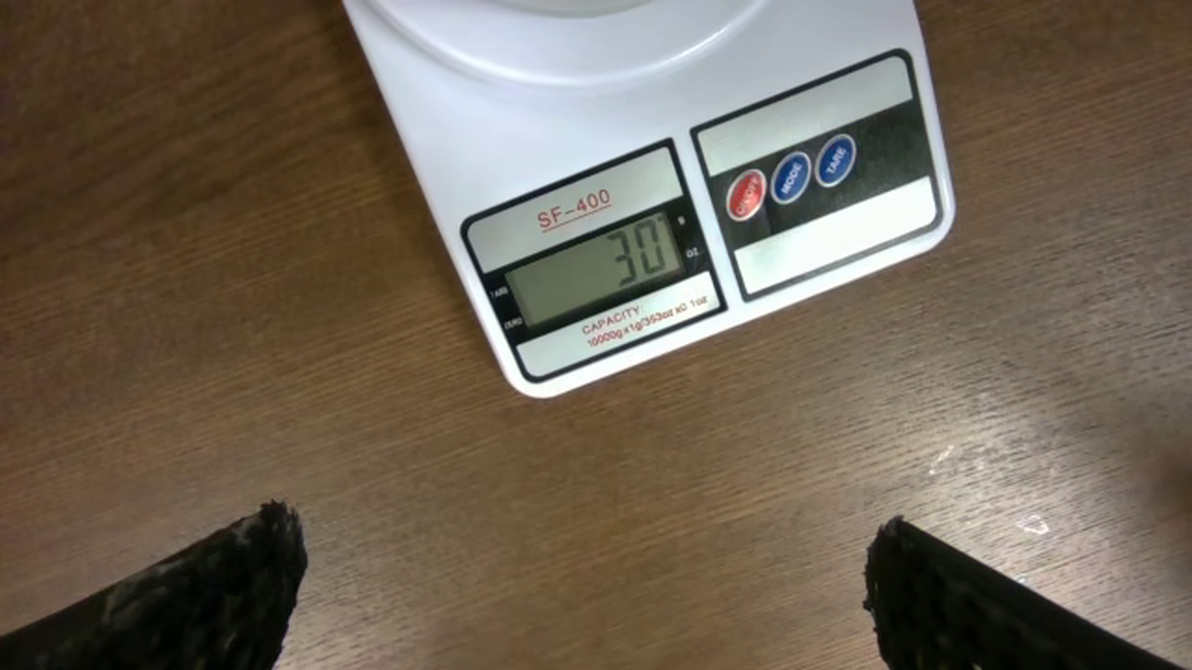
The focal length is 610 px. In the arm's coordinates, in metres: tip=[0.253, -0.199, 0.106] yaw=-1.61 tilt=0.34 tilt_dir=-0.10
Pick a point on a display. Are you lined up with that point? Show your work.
Display: at (626, 257)
Going straight down, the gripper lands at: (586, 394)
Gap right in the picture ≈ 0.011 m
Gap up in the picture ≈ 0.047 m
Picture right, in the arm's axes = (cos(yaw), sin(yaw)) = (cos(-1.61), sin(-1.61)) = (-0.039, -0.999)
Picture up, in the arm's axes = (-sin(yaw), cos(yaw)) = (0.999, -0.039)
Move = gap right * picture right + gap up * picture up = 0.011 * (-0.039, -0.999) + 0.047 * (0.999, -0.039) = (0.047, -0.013) m
New position = tip + move = (0.253, -0.199) + (0.047, -0.013) = (0.300, -0.212) m
Distance to move = sqrt(0.047^2 + (-0.013)^2) = 0.049 m
Lined up (within 0.02 m)? 0.049 >= 0.02, so no
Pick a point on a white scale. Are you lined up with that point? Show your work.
White scale: at (677, 149)
Going straight down, the gripper lands at: (586, 394)
Gap right in the picture ≈ 0.026 m
Gap up in the picture ≈ 0.079 m
Picture right, in the arm's axes = (cos(yaw), sin(yaw)) = (cos(-1.61), sin(-1.61)) = (-0.039, -0.999)
Picture up, in the arm's axes = (-sin(yaw), cos(yaw)) = (0.999, -0.039)
Move = gap right * picture right + gap up * picture up = 0.026 * (-0.039, -0.999) + 0.079 * (0.999, -0.039) = (0.078, -0.029) m
New position = tip + move = (0.253, -0.199) + (0.078, -0.029) = (0.331, -0.228) m
Distance to move = sqrt(0.078^2 + (-0.029)^2) = 0.083 m
Lined up (within 0.02 m)? 0.083 >= 0.02, so no
